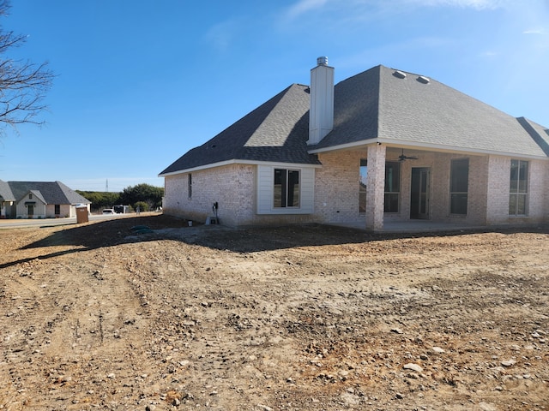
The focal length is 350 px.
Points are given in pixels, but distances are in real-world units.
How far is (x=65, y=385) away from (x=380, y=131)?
11.8 metres

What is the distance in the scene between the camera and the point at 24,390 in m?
2.99

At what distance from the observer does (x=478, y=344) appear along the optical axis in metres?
3.87

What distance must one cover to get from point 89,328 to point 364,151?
14.0 m

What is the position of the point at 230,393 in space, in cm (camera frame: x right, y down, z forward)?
(-37, 160, 296)

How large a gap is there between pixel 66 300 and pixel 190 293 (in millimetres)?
1859

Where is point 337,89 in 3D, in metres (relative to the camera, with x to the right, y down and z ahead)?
(3.66, -6.74, 20.27)

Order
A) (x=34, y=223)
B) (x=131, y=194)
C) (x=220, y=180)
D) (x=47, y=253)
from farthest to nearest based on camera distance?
1. (x=131, y=194)
2. (x=34, y=223)
3. (x=220, y=180)
4. (x=47, y=253)

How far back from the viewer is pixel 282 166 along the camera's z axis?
14312 mm

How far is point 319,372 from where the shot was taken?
3307 mm

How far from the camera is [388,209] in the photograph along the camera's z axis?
57.9 ft

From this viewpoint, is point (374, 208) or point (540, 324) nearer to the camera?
point (540, 324)

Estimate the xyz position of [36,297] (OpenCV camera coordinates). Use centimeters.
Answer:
(-378, 146, 555)

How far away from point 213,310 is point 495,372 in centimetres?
337

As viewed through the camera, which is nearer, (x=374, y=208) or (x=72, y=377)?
(x=72, y=377)

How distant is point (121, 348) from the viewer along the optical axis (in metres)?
3.77

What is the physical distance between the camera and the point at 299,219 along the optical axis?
15016mm

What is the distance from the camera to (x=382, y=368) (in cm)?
337

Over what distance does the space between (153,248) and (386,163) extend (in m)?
12.2

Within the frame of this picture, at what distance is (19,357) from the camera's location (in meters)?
3.57

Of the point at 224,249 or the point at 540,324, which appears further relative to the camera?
the point at 224,249

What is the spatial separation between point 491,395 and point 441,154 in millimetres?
16775

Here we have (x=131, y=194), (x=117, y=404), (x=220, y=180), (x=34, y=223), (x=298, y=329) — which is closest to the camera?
(x=117, y=404)
